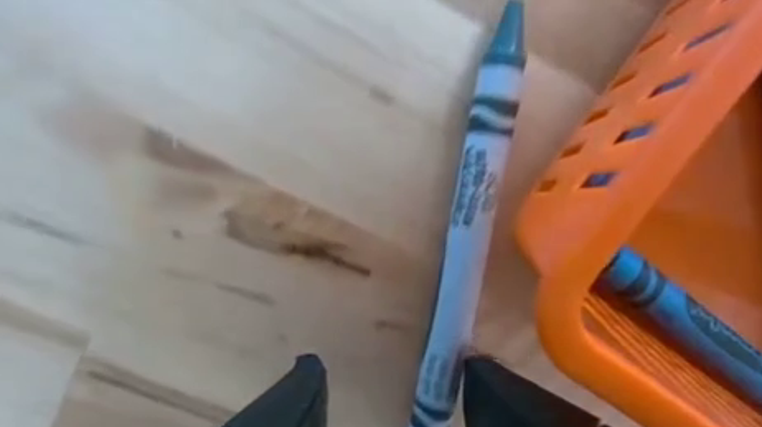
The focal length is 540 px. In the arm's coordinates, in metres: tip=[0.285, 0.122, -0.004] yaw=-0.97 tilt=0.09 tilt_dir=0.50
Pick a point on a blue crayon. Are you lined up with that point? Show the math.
Blue crayon: at (464, 253)
Where the gripper would land: (403, 364)
Offset right in the image ≈ 0.011 m
Offset up in the image ≈ 0.025 m
Image right, in the arm's axes = (cos(yaw), sin(yaw)) = (cos(-0.97), sin(-0.97)) = (0.565, -0.825)
Image up, in the arm's axes = (-sin(yaw), cos(yaw)) = (0.825, 0.565)
Move = offset right × image right + offset up × image up = 0.011 × (0.565, -0.825) + 0.025 × (0.825, 0.565) = (0.027, 0.005) m
Target = tip + move = (0.285, 0.122) + (0.027, 0.005) = (0.312, 0.127) m
Length of the move = √(0.027² + 0.005²) = 0.027 m
Lined up (within 0.02 m)? 0.027 ≥ 0.02, so no
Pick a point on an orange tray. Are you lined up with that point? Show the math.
Orange tray: at (673, 221)
Where the gripper would land: (403, 364)
Offset right in the image ≈ 0.055 m
Offset up in the image ≈ 0.030 m
Image right, in the arm's axes = (cos(yaw), sin(yaw)) = (cos(-0.97), sin(-0.97)) = (0.565, -0.825)
Image up, in the arm's axes = (-sin(yaw), cos(yaw)) = (0.825, 0.565)
Move = offset right × image right + offset up × image up = 0.055 × (0.565, -0.825) + 0.030 × (0.825, 0.565) = (0.056, -0.028) m
Target = tip + move = (0.285, 0.122) + (0.056, -0.028) = (0.341, 0.094) m
Length of the move = √(0.056² + (-0.028)²) = 0.063 m
Lined up (within 0.02 m)? 0.063 ≥ 0.02, so no
